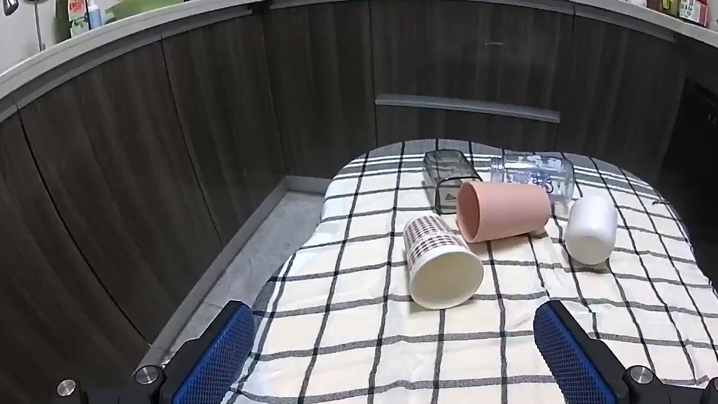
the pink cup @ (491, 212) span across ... 6.5 cm
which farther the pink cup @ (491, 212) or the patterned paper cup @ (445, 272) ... The pink cup
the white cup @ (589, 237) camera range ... 34.1 cm
